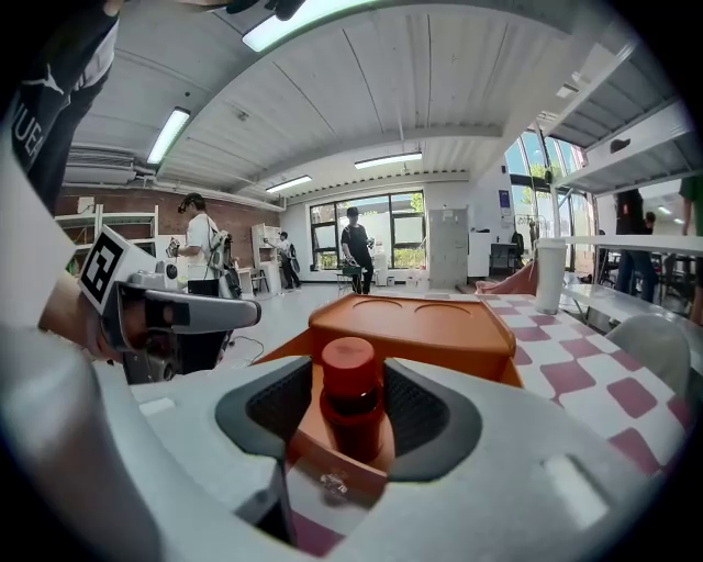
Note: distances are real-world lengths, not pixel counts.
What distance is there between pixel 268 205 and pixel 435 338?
533.7cm

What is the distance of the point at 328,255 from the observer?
5010mm

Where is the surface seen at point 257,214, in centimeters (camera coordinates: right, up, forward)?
(-272.1, 188.1, 444.2)

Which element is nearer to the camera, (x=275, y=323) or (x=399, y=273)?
(x=275, y=323)

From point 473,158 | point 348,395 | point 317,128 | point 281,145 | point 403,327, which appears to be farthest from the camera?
point 473,158

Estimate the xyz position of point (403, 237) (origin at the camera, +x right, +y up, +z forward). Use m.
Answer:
(1.525, 1.100, 4.398)

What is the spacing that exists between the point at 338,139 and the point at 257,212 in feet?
10.817

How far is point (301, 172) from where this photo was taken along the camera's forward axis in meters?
3.470

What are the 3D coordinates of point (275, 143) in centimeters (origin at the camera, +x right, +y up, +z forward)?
(-125.4, 229.7, 224.6)

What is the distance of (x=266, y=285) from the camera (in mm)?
4475

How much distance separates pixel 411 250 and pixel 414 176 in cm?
199.6

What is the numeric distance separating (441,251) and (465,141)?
2.369 meters

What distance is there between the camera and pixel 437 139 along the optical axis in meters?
2.081

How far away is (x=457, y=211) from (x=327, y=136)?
3.140 m

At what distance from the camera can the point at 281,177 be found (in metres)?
3.510

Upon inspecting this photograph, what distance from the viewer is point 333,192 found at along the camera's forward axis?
14.747 ft

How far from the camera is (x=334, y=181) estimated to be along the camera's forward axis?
13.727 feet

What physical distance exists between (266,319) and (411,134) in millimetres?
3808

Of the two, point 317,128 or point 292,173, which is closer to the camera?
point 317,128

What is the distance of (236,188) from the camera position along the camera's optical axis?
11.190 ft

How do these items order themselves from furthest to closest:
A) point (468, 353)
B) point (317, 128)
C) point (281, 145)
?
point (281, 145) → point (317, 128) → point (468, 353)

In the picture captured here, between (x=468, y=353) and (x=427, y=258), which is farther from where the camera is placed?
(x=427, y=258)

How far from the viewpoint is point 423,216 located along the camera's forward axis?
13.555 ft
